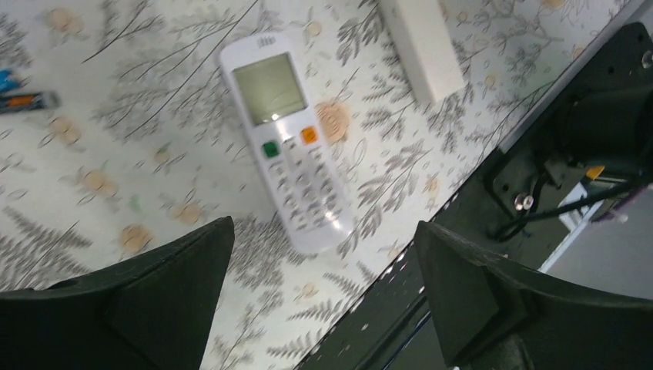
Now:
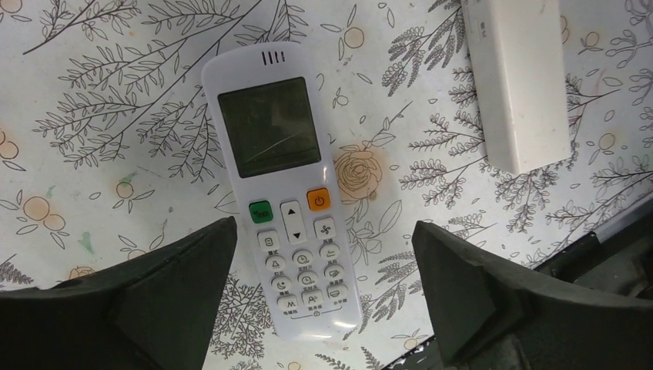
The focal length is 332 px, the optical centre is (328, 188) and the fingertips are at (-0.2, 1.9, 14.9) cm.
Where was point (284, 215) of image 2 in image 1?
[287, 150]
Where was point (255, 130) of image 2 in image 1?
[259, 92]
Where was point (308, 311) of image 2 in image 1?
[314, 224]
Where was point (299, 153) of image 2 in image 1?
[291, 105]
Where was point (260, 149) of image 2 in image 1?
[265, 105]
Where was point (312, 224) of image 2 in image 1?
[308, 154]
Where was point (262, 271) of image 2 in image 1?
[277, 196]
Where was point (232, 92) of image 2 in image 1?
[242, 68]
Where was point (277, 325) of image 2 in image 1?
[293, 241]
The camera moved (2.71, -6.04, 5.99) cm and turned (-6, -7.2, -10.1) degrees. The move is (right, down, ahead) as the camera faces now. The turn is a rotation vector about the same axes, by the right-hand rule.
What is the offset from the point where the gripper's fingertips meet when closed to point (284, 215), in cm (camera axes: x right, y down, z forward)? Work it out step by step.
In image 1: (287, 150)
Lens distortion: small
Corrected for the turn = (287, 150) rotated by (6, 7.2, 10.1) degrees = (339, 112)
Parallax in y = 112 − 215 = -103 px
Pixels from centre = 112 − 188 = -76 px
Depth = (focal length × move down − pixels from centre × move ahead) / parallax = (332 × (-6.04) − (-76) × 5.99) / (-103) = (-2005.28 − (-455.24)) / (-103) = -1550.04 / (-103) = 15.0 cm
Right of the camera = (x − centre x) × depth / focal length = (284 − 328) × 15.0 / 332 = -2.0 cm
Down from the camera = (y − centre y) × depth / focal length = (215 − 188) × 15.0 / 332 = 1.2 cm
From the fingertips = (right, down, depth) − fingertips = (-2.0, 1.2, 15.0) − (-0.2, 1.9, 14.9) = (-1.8, -0.7, 0.1) cm
Between the fingers? maybe
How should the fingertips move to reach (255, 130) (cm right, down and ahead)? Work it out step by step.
In image 1: (259, 92)
Lens distortion: small
Corrected for the turn = (259, 92) rotated by (6, 7.2, 10.1) degrees = (321, 48)
Parallax in y = 48 − 130 = -82 px
Pixels from centre = 48 − 188 = -140 px
Depth = (focal length × move down − pixels from centre × move ahead) / parallax = (332 × (-6.04) − (-140) × 5.99) / (-82) = (-2005.28 − (-838.6)) / (-82) = -1166.68 / (-82) = 14.2 cm
Right of the camera = (x − centre x) × depth / focal length = (255 − 328) × 14.2 / 332 = -3.1 cm
Down from the camera = (y − centre y) × depth / focal length = (130 − 188) × 14.2 / 332 = -2.5 cm
From the fingertips = (right, down, depth) − fingertips = (-3.1, -2.5, 14.2) − (-0.2, 1.9, 14.9) = (-2.9, -4.4, -0.7) cm
Between the fingers? no
